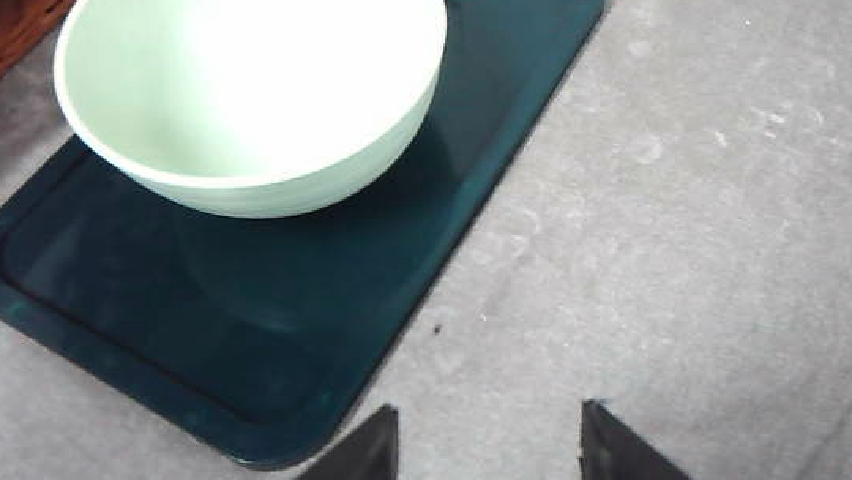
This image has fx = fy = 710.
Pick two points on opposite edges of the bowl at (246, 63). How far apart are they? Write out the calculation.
Actual size ≈ 12.6 cm
Edge pixels: (66, 19), (433, 93)
Size in the image = √((433 − 66)² + (93 − 19)²) = 374 px
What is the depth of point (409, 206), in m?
0.281
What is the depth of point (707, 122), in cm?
30.3
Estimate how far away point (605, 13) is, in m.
0.332
